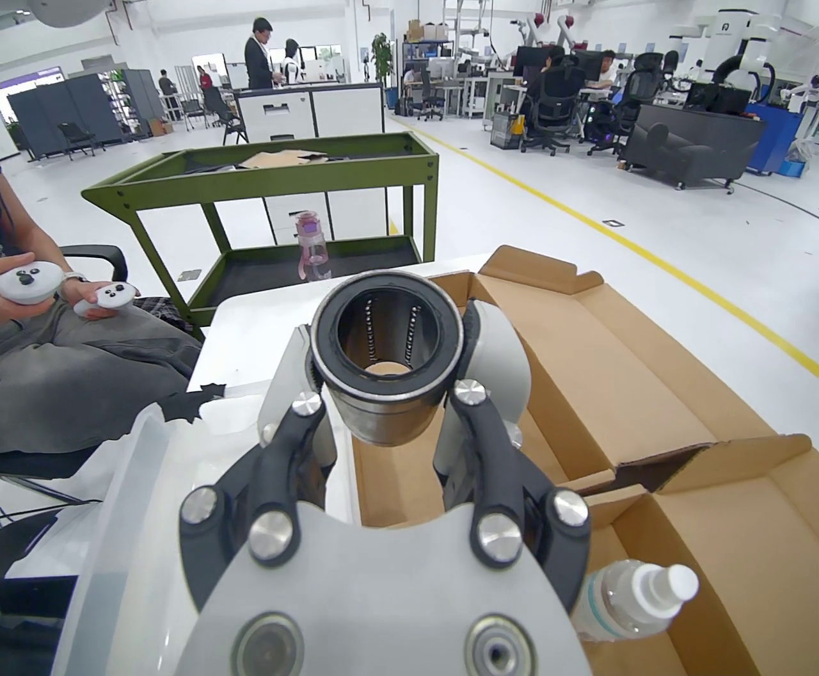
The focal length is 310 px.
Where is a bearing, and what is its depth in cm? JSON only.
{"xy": [388, 392], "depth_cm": 9.6}
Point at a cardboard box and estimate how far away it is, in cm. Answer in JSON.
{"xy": [395, 486], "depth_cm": 30.9}
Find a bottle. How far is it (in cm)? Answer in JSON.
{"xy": [634, 598], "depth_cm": 14.6}
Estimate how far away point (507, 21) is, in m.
4.770
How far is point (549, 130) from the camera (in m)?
3.597
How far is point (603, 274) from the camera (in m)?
1.622
